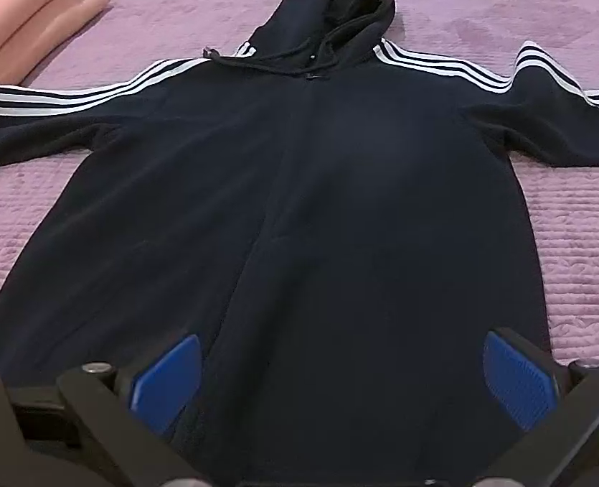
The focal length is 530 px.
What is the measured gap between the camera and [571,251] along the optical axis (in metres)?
0.445

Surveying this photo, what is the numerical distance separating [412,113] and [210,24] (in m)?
0.481

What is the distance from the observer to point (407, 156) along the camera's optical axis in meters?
0.548

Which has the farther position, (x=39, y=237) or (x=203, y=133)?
(x=203, y=133)

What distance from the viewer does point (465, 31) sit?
81.5cm

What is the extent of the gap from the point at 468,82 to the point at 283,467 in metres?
0.543

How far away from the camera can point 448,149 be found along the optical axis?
549 millimetres

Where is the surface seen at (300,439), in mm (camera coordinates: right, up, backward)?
(-1, -132, -343)

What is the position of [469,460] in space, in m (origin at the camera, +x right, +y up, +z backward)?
(0.108, -0.144, -0.317)

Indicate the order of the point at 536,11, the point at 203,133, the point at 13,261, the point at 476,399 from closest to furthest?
the point at 476,399 < the point at 13,261 < the point at 203,133 < the point at 536,11

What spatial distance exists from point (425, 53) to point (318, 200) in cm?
37.0

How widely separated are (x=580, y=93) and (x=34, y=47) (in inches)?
34.71

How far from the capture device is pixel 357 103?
25.17 inches

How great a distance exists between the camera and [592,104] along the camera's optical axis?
23.40 inches

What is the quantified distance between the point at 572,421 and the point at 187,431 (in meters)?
0.317

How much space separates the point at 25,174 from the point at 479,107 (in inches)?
22.20

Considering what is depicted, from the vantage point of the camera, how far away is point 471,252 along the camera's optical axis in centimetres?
44.4

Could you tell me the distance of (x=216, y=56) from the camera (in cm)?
73.0

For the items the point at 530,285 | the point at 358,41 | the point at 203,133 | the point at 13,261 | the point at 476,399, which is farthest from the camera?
the point at 358,41

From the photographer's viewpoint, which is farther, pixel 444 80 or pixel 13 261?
pixel 444 80

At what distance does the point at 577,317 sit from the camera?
0.393 meters

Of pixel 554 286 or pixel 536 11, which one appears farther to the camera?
pixel 536 11

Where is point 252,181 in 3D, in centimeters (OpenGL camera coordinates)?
(-4.9, 6.3, -54.1)
